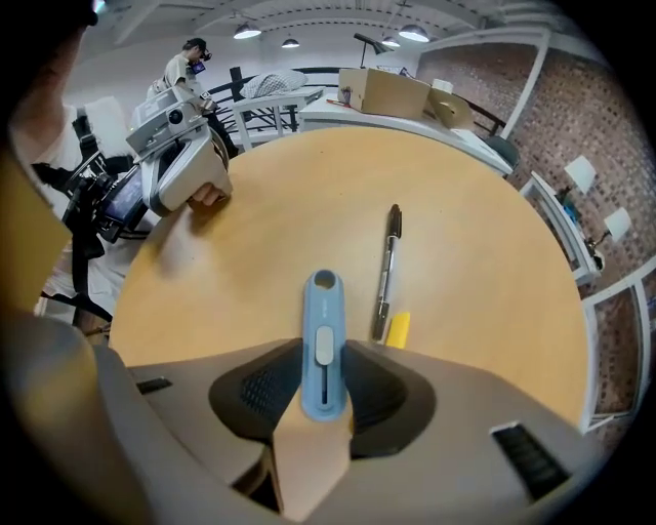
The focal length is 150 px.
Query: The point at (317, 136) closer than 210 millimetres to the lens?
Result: no
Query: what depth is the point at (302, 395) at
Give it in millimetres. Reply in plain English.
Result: Judging by eye, the point at (302, 395) is 93 millimetres from the camera.
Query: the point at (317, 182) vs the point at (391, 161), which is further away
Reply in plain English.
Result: In this photo, of the point at (317, 182) and the point at (391, 161), the more distant one is the point at (391, 161).
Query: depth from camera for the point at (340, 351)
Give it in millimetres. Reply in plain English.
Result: From the lens, the point at (340, 351) is about 102 millimetres away.
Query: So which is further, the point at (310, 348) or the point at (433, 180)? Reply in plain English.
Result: Comparing the point at (433, 180) and the point at (310, 348), the more distant object is the point at (433, 180).
